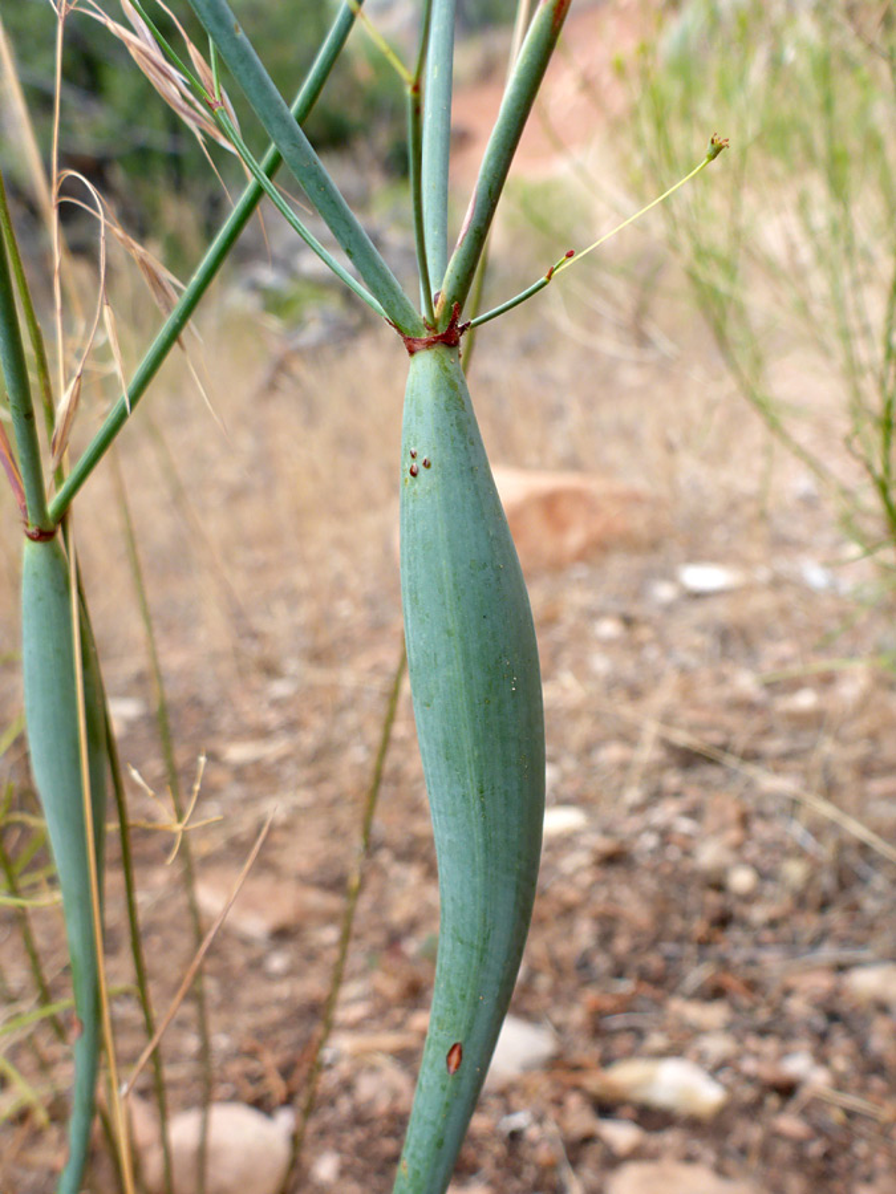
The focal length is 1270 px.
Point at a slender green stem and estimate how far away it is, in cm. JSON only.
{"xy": [597, 243], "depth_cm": 21.3}
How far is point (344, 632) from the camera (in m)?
0.986
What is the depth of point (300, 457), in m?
1.289
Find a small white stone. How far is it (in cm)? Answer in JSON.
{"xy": [665, 1085], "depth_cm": 47.3}
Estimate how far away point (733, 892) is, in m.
0.580
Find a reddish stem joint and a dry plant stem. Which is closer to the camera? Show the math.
Reddish stem joint: at (437, 336), depth ≈ 20.5 cm
Dry plant stem: at (197, 961), depth ≈ 27.2 cm
Depths: 20.5 < 27.2
Answer: reddish stem joint
